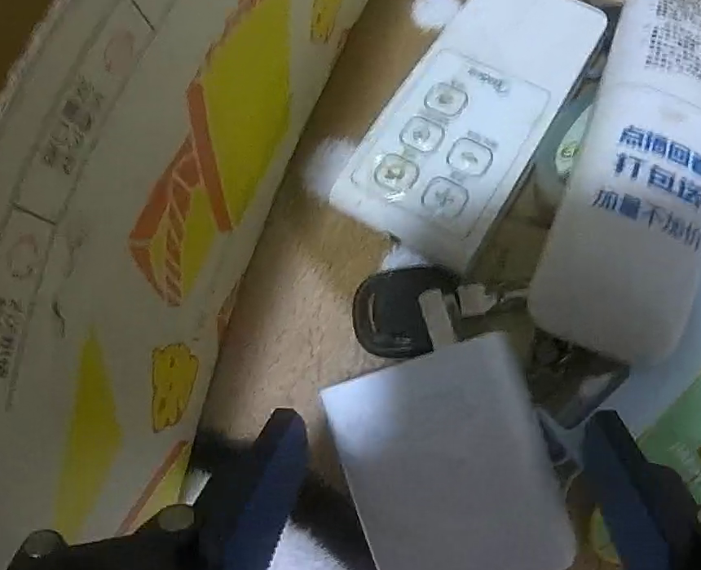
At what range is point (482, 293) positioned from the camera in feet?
0.47

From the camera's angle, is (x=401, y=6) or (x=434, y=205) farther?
(x=401, y=6)

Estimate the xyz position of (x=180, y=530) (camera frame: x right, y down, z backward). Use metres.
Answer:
(-0.030, 0.041, -0.075)

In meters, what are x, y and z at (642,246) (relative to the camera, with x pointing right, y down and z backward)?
(0.066, -0.009, -0.100)

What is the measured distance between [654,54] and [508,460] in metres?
0.12

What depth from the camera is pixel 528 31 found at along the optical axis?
0.15 metres

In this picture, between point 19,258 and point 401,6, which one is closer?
point 19,258

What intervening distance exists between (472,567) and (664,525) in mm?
54

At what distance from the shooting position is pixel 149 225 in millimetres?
109

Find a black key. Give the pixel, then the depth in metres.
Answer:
(398, 309), 0.143 metres

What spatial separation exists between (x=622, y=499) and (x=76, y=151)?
0.391ft

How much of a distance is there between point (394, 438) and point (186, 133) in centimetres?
8.8

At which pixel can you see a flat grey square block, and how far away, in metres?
(454, 464), 0.111 metres

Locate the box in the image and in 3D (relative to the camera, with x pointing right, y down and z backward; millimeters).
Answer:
(121, 155), at (-47, -25, -92)

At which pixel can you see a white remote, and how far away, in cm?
[470,122], 14.4 cm

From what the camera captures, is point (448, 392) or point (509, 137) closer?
point (448, 392)

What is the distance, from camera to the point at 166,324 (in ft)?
0.42

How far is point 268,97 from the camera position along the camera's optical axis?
140 millimetres

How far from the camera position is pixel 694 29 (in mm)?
114

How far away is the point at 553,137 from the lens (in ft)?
0.45

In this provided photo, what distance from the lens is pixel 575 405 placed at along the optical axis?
11.8 centimetres
